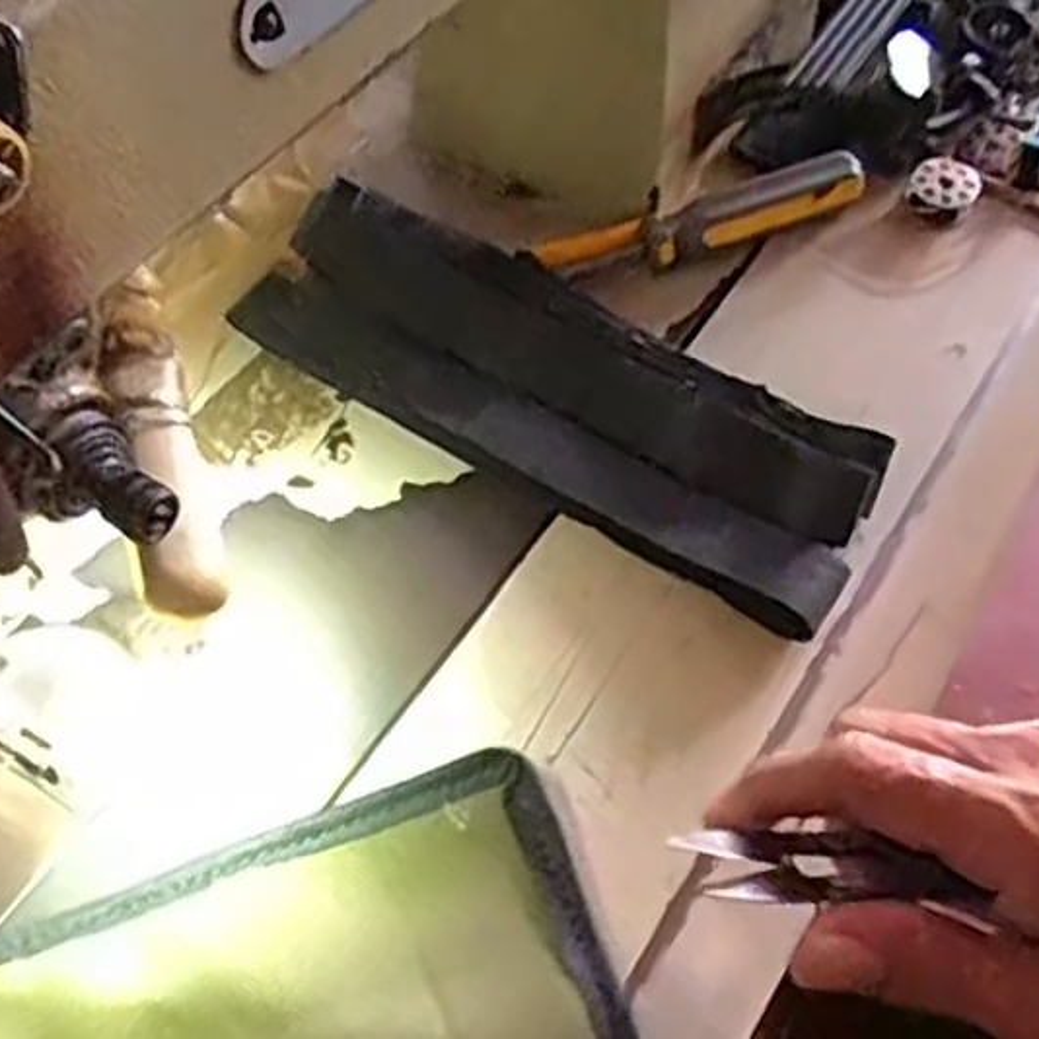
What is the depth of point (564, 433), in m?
0.398
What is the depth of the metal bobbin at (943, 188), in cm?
45.9
